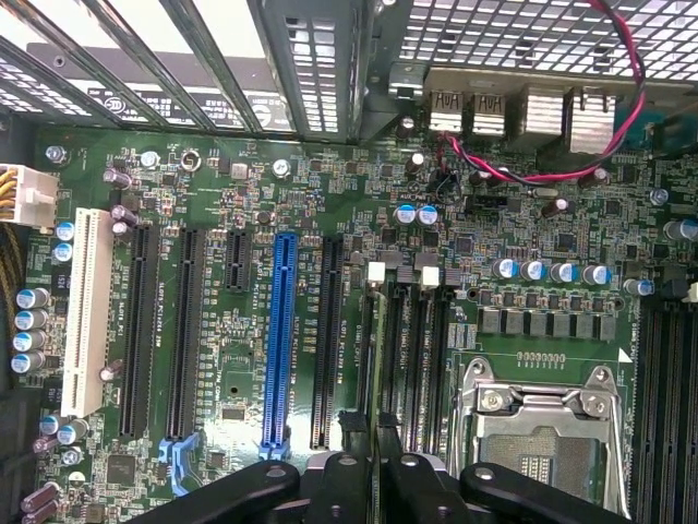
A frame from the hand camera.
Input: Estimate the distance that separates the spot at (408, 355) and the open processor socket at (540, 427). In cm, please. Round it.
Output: roughly 6 cm
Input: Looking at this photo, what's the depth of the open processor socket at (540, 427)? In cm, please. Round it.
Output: The camera is 18 cm from the open processor socket at (540, 427).
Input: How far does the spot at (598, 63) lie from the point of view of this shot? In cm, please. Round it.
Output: Its depth is about 15 cm.
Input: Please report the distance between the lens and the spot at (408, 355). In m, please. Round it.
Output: Roughly 0.19 m from the viewpoint.
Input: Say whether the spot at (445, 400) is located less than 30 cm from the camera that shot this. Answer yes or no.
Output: yes
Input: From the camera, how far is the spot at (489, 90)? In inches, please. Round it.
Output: About 7 in.
